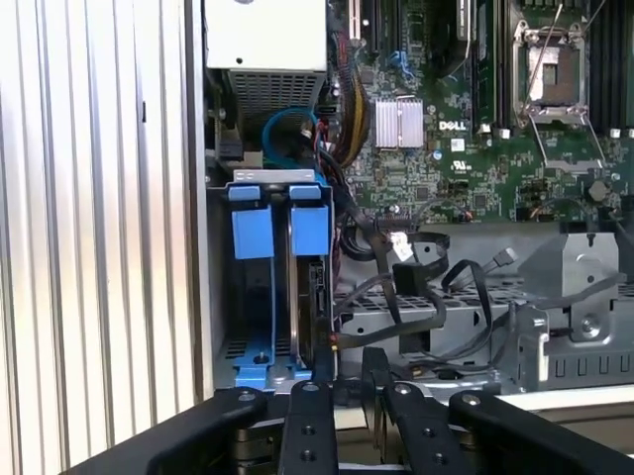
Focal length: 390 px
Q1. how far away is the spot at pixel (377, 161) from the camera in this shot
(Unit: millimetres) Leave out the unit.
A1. 357

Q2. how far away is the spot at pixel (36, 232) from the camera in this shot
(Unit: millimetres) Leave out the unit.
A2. 347

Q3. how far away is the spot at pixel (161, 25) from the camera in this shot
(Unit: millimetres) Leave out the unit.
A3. 357

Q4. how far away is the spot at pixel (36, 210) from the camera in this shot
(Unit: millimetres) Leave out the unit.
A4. 346

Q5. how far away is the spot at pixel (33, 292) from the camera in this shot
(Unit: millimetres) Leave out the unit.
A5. 350

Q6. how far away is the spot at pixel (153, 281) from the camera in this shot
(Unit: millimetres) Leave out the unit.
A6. 364

